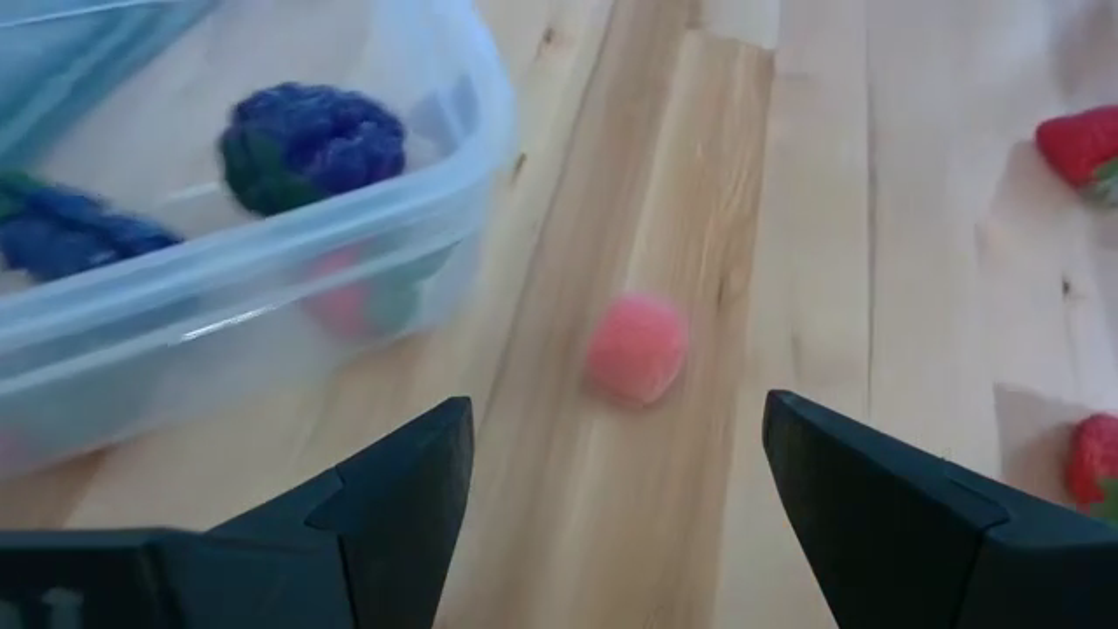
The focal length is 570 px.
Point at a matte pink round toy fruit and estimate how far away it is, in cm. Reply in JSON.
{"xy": [638, 343], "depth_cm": 16.7}
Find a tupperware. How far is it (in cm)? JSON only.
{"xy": [145, 339], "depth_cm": 11.0}
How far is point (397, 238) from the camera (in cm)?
11.5
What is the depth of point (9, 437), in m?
0.129
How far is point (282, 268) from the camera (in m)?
0.106
